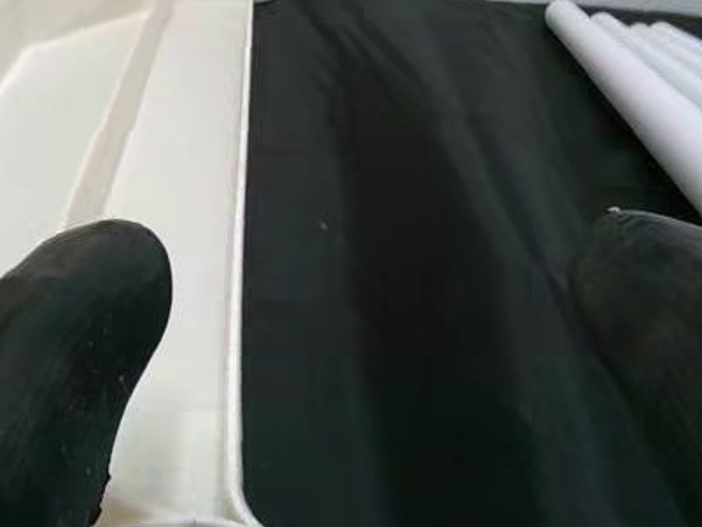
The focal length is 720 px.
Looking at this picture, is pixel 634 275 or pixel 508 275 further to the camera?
pixel 508 275

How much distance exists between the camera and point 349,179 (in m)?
0.297

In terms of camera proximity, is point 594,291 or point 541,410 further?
point 541,410

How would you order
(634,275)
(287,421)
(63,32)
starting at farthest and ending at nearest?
1. (63,32)
2. (287,421)
3. (634,275)

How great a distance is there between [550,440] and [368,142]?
175 millimetres

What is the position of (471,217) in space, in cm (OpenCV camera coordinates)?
(4.8, -1.9, 28.6)

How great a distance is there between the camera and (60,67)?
1.067 ft

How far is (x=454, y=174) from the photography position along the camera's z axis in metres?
0.314

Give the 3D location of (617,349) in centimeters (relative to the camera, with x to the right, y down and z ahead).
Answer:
(3.4, 1.1, 9.3)

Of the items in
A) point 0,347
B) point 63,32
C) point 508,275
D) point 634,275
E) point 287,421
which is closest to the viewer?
point 0,347

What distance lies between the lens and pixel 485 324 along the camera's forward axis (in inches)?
9.29

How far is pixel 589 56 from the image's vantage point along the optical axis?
1.524ft

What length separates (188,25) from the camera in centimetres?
38.9

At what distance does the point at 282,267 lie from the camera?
9.44 inches

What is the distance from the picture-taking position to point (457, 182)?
30.9 cm

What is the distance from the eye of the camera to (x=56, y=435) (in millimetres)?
64

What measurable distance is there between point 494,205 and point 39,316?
245mm

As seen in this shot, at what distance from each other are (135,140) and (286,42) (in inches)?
7.05

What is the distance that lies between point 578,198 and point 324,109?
130mm

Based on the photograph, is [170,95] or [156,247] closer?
[156,247]

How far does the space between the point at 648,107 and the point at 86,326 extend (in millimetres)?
379

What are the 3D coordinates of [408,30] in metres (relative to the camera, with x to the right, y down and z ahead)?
(0.038, -0.158, 0.471)
